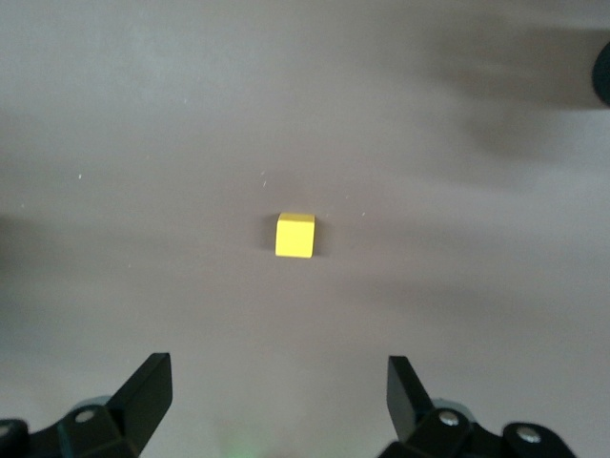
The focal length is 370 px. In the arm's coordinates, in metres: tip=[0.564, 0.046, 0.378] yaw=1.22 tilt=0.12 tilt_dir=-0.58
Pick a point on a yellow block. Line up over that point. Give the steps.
Yellow block: pixel (295, 228)
Where the gripper would land: (304, 211)
Gap right in the picture ≈ -0.010 m
Gap up in the picture ≈ -0.013 m
Picture right, in the arm's axes = (cos(yaw), sin(yaw)) = (cos(1.22), sin(1.22)) = (0.344, 0.939)
Picture up, in the arm's axes = (-sin(yaw), cos(yaw)) = (-0.939, 0.344)
Move = gap right * picture right + gap up * picture up = -0.010 * (0.344, 0.939) + (-0.013) * (-0.939, 0.344) = (0.009, -0.014) m
Goal = tip + move = (0.564, 0.046) + (0.009, -0.014) = (0.573, 0.032) m
Distance to move = sqrt(0.009^2 + (-0.014)^2) = 0.017 m
Lined up already (within 0.02 m)? 0.017 < 0.02, so yes
